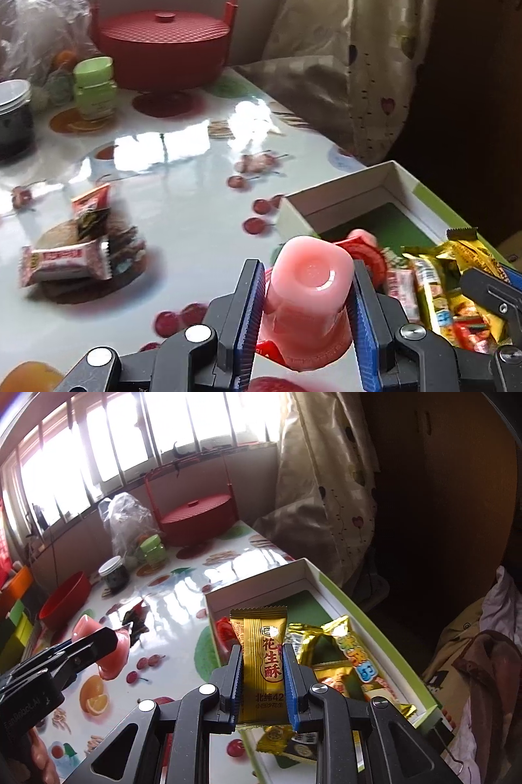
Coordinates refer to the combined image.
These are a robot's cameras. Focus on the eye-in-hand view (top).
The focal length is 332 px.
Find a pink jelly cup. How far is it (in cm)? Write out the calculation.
Location: (310, 299)
Edges: (265, 298), (346, 310)
Apparent size = sqrt((346 - 265)^2 + (310 - 298)^2) = 82 px
Real size: about 2.5 cm
Depth = focal length * real size / apparent size = 332 * 2.5 / 82 = 10.1 cm
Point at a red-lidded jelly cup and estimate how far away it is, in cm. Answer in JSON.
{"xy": [366, 250], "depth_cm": 22.9}
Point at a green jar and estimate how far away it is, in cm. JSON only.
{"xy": [95, 88], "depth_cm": 31.8}
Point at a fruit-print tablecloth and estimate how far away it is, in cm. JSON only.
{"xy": [174, 169], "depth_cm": 30.9}
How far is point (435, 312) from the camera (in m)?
0.223
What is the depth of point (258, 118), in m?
0.419
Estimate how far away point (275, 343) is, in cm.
11.1
